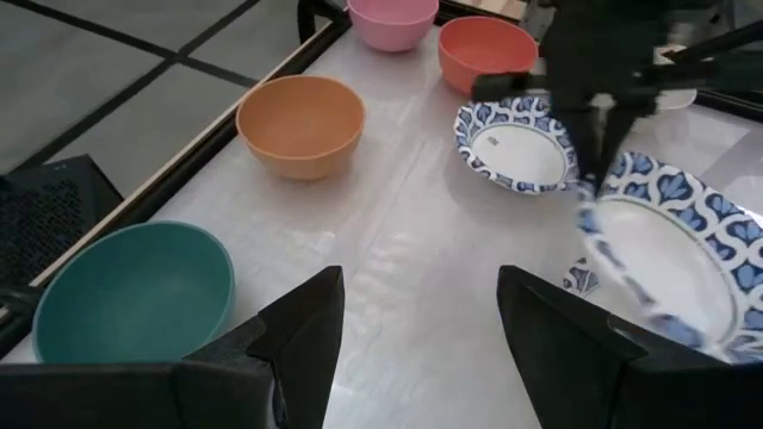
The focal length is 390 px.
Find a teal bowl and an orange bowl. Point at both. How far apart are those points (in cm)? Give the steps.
Teal bowl: pixel (136, 304), depth ≈ 36.7 cm
Orange bowl: pixel (301, 114), depth ≈ 52.2 cm
Gap across the image ≈ 25.5 cm
Depth gap = 52.2 - 36.7 = 15.5 cm
Total distance = sqrt(gap across the image^2 + depth gap^2) = sqrt(25.5^2 + 15.5^2) = 29.8 cm
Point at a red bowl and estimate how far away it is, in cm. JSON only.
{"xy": [485, 45], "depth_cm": 64.0}
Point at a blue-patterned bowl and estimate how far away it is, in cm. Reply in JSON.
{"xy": [513, 141], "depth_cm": 56.2}
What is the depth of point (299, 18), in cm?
73.7
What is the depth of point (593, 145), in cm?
29.2
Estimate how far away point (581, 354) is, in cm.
6.8
